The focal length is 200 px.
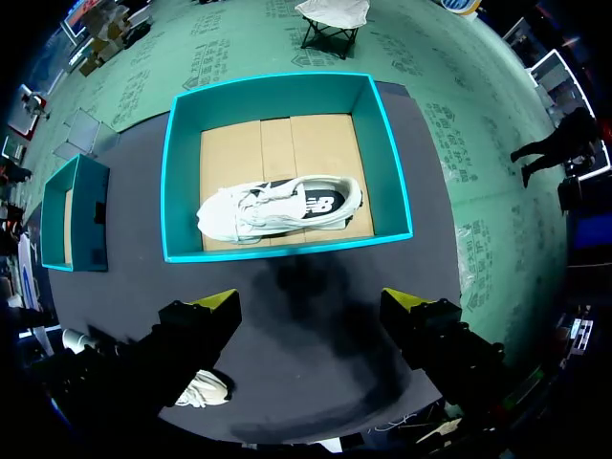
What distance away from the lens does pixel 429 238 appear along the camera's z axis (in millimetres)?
420

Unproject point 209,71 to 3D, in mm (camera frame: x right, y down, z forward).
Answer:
(-889, -1317, 1268)

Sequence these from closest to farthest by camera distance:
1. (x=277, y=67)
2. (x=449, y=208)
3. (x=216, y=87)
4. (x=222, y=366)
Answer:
(x=216, y=87), (x=222, y=366), (x=449, y=208), (x=277, y=67)

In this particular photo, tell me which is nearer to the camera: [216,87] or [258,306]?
[216,87]

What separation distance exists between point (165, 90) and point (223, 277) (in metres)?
1.933

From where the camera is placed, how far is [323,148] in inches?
16.24

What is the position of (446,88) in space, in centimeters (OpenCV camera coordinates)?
(146.7, -142.6, 147.6)

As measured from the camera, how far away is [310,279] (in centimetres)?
38.7

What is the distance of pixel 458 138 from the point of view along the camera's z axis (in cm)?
138.9

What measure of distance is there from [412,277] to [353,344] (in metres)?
0.200

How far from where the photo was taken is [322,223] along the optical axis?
0.309 meters

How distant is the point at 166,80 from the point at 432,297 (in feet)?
7.949

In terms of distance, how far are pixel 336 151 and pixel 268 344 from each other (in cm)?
43.7

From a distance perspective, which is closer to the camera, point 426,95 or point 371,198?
point 371,198

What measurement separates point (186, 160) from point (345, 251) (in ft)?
1.183

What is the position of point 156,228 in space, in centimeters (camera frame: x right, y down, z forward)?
(-35.6, 1.8, 37.0)

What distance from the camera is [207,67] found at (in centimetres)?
127.2

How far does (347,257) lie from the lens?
15.69 inches

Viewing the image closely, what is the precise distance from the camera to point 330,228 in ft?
1.197

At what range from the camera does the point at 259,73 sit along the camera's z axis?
128.6 centimetres

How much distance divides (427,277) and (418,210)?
0.529 feet

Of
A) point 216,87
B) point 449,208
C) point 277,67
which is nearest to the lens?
point 216,87

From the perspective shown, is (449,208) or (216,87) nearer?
(216,87)
